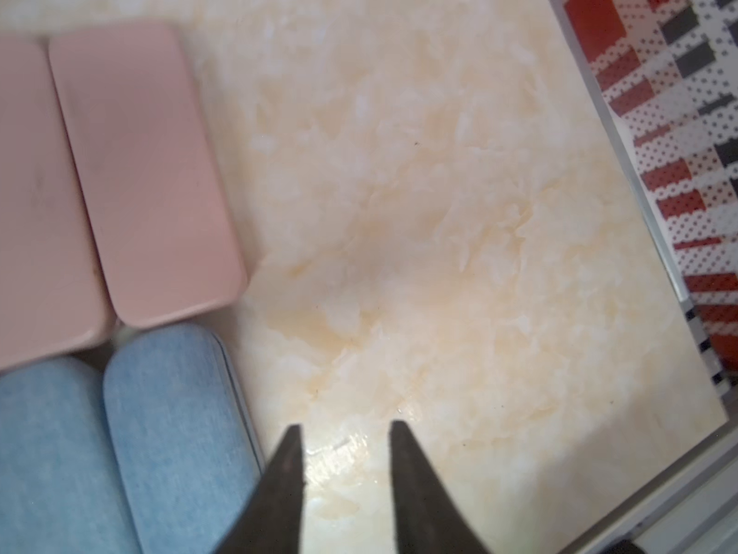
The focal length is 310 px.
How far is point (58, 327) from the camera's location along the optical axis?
0.489 feet

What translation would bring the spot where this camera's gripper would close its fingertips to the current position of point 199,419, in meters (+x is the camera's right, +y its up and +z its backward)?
(-0.080, -0.019, -0.059)

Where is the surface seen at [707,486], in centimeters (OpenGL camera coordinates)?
(26.8, -15.6, -27.4)

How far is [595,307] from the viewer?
0.269 meters

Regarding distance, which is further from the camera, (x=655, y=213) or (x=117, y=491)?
(x=655, y=213)

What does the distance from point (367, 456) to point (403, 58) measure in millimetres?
279

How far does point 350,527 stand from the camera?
20.2 cm

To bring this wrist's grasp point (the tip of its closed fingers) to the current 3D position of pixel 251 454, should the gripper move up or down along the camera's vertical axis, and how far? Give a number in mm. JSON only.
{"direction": "down", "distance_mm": 38}

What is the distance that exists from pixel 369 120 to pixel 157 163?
14.9cm

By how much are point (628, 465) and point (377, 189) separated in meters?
0.277

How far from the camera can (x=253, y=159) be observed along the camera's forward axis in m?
0.211

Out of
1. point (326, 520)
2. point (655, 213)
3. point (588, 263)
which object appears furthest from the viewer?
point (655, 213)

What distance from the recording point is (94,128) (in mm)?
163

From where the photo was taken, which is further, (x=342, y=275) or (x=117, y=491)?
(x=342, y=275)

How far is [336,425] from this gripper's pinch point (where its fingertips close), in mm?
120

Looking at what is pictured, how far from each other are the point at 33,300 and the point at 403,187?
0.233m

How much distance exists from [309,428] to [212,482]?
0.212 ft

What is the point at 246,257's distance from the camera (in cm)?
20.3

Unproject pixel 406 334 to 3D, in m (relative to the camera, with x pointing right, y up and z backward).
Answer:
(0.026, -0.038, -0.226)

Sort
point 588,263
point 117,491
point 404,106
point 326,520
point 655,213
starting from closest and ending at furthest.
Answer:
point 117,491 < point 326,520 < point 404,106 < point 588,263 < point 655,213

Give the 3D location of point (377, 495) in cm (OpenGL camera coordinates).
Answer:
(0.5, -13.5, -20.9)

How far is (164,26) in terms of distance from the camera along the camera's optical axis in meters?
0.180

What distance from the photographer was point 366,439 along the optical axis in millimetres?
211

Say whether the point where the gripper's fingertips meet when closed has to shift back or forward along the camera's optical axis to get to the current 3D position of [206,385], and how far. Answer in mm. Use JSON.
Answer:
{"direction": "forward", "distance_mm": 63}

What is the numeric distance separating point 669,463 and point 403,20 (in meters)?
0.394

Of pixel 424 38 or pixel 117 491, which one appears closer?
pixel 117 491

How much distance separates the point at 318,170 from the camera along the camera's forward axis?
22.2cm
